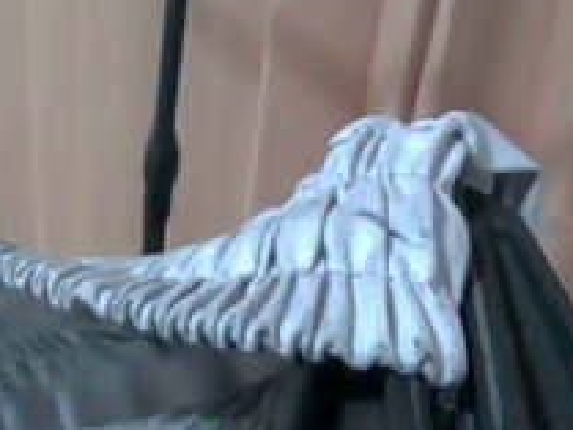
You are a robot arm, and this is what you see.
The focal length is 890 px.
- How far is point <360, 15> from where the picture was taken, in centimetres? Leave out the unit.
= 91.8
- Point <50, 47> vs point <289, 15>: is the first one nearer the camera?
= Nope.
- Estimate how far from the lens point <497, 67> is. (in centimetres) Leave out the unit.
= 83.3
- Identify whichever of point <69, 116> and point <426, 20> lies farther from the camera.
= point <69, 116>
